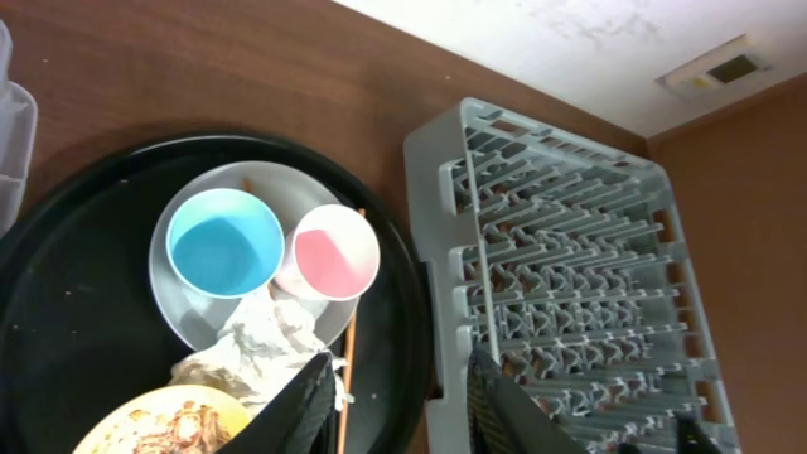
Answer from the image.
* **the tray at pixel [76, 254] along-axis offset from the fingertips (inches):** 7.6
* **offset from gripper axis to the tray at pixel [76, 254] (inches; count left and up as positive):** 9.7, -3.1
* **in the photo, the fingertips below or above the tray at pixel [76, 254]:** below
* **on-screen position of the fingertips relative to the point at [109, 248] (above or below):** below
